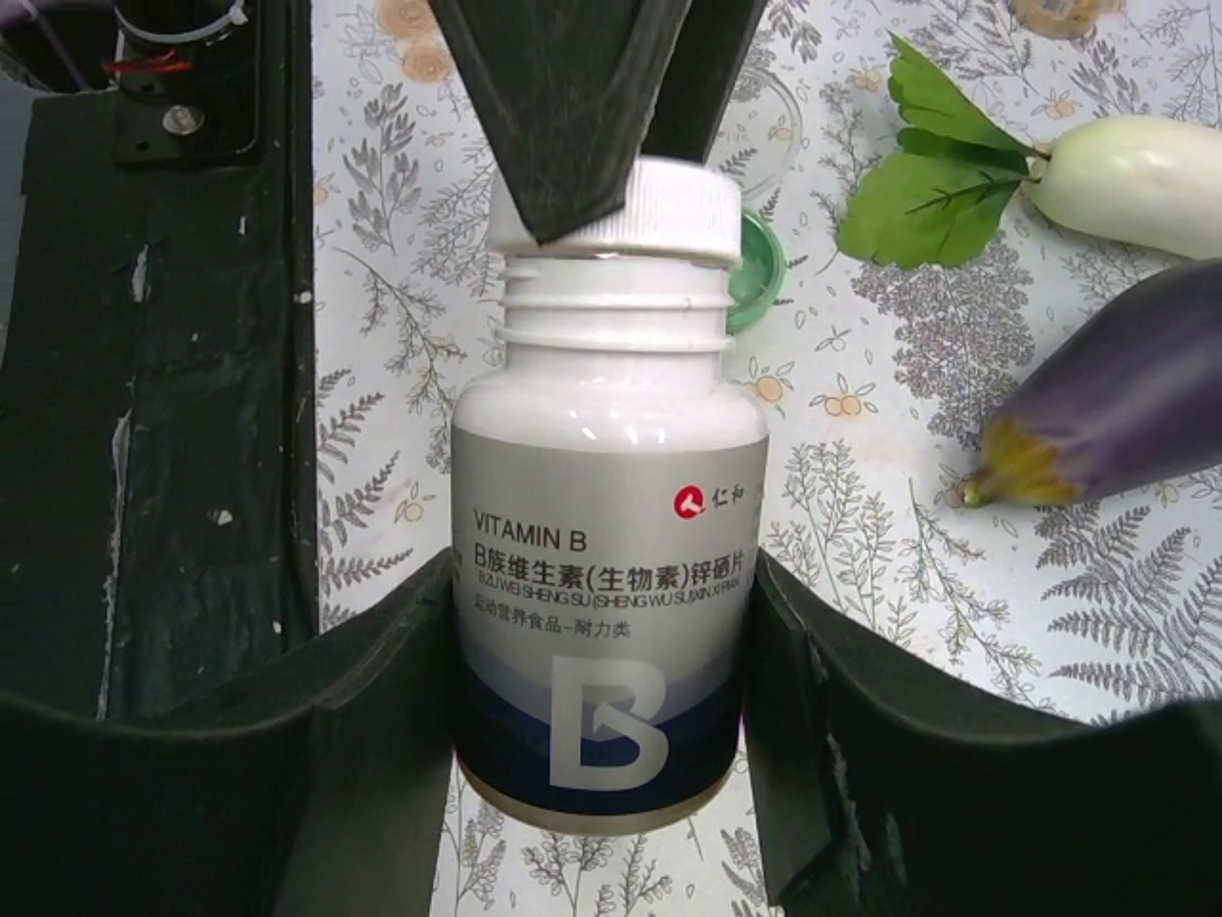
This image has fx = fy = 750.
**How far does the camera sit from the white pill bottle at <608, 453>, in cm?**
9.7 centimetres from the camera.

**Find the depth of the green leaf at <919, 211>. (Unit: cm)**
Depth: 36.5 centimetres.

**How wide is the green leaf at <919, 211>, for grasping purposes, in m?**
It's about 0.052 metres across.

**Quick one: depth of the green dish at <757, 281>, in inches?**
Somewhere near 13.4 inches.

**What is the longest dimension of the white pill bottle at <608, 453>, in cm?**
Around 8.9 centimetres, longest side.

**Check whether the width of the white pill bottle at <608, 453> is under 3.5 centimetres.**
no

